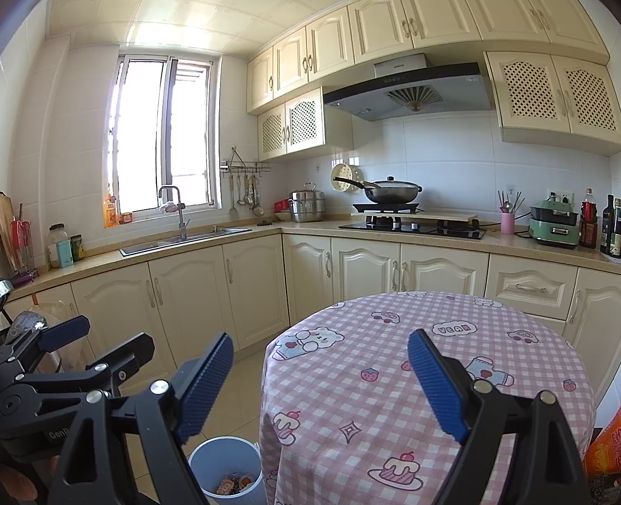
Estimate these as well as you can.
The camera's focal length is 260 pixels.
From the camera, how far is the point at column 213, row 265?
1320 millimetres
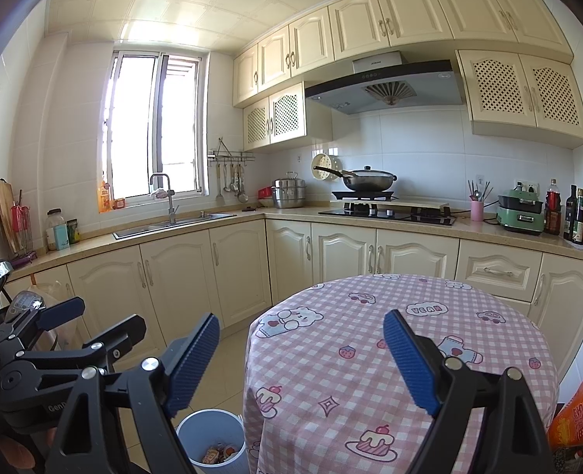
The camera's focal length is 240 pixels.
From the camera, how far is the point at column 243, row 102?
1880 millimetres
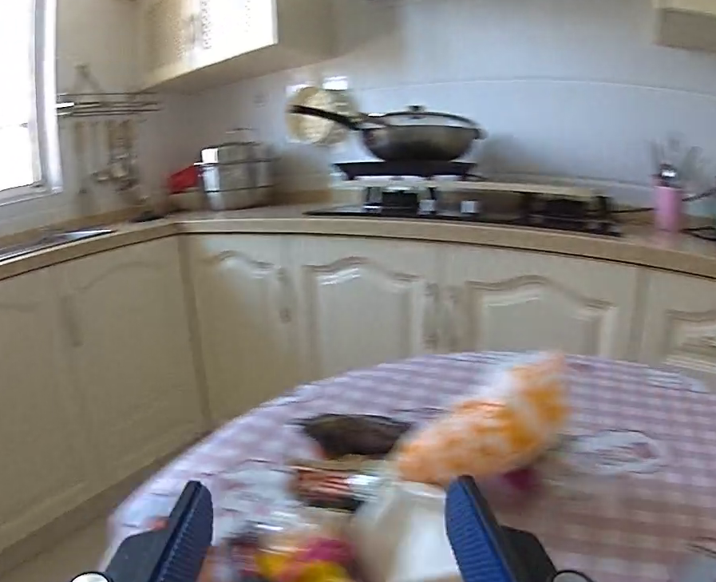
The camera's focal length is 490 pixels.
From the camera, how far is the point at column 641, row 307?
799 millimetres
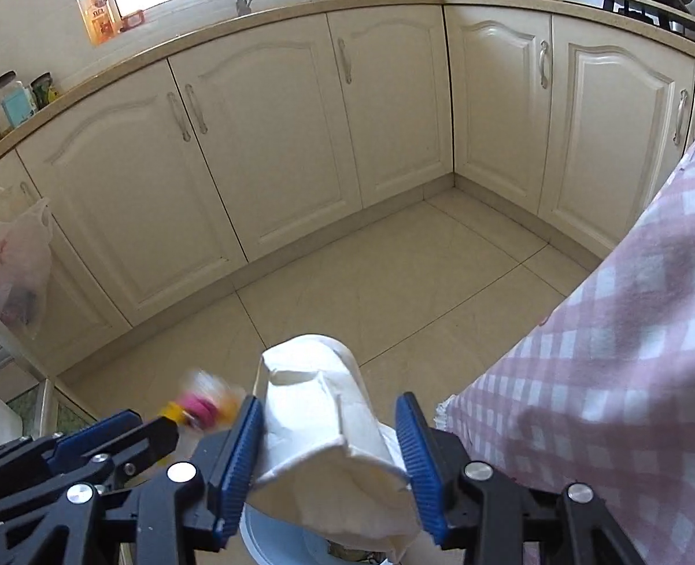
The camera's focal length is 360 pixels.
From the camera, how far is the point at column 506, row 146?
1042 millimetres
